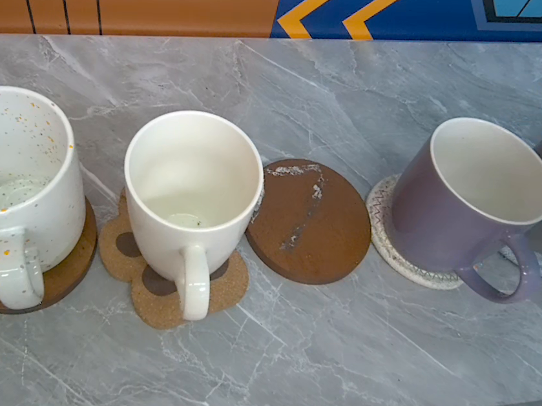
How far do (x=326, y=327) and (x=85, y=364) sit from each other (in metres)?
0.176

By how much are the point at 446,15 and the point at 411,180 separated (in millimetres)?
330

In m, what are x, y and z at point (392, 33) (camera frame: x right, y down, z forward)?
(0.150, -0.203, 0.584)

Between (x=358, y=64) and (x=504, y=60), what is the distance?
0.645ft

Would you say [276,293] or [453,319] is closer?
[276,293]

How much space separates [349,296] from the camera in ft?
1.174

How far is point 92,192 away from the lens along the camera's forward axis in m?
0.348

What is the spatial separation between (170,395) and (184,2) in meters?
0.382

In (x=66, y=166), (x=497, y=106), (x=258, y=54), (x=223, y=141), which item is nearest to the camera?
(x=66, y=166)

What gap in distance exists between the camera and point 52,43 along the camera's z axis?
16.68 inches

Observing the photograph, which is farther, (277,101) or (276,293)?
(277,101)

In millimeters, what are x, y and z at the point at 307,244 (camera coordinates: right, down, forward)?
(26, 31, 360)

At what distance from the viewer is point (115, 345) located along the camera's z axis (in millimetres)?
292

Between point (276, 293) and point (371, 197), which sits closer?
point (276, 293)

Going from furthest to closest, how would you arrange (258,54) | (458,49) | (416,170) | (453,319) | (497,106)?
(458,49) → (497,106) → (258,54) → (453,319) → (416,170)

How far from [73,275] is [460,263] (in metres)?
0.285

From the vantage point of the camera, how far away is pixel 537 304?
398 mm

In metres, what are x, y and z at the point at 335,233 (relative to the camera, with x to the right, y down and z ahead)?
(0.050, 0.023, 0.372)

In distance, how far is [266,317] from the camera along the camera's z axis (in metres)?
0.331

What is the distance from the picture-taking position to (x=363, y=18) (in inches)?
21.77

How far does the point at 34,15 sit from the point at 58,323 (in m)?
0.329

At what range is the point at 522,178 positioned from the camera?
1.166 ft

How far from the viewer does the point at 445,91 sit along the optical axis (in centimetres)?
52.2
